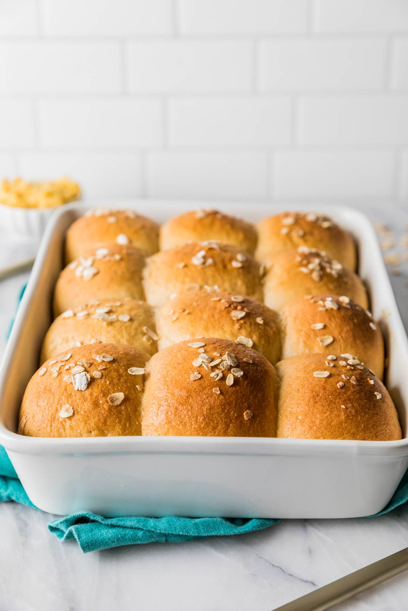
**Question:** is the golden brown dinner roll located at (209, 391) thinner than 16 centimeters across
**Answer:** yes

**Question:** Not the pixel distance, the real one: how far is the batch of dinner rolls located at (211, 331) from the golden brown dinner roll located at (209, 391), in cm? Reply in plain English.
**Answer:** That's roughly 8.6 centimeters.

